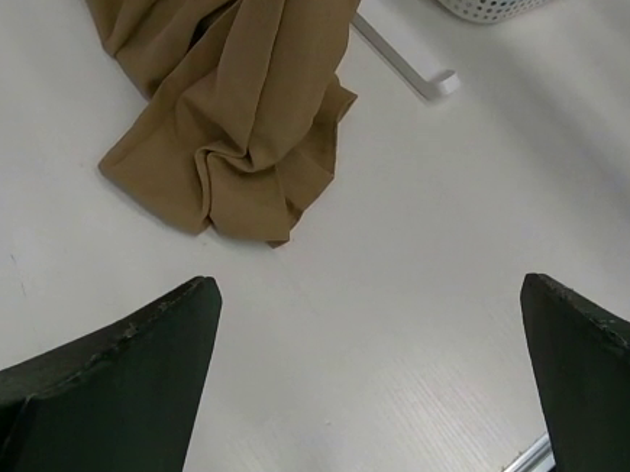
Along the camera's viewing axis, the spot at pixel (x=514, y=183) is 507 millimeters out.
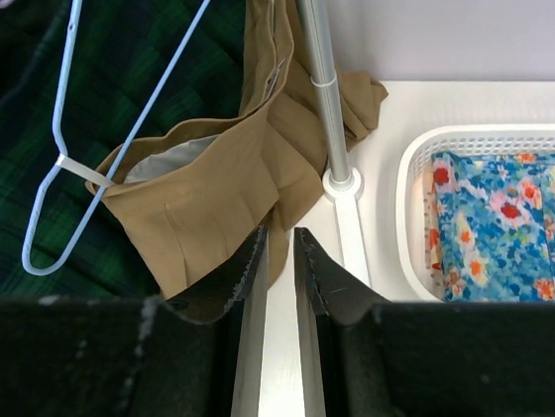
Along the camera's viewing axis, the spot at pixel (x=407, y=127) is 581 millimeters out.
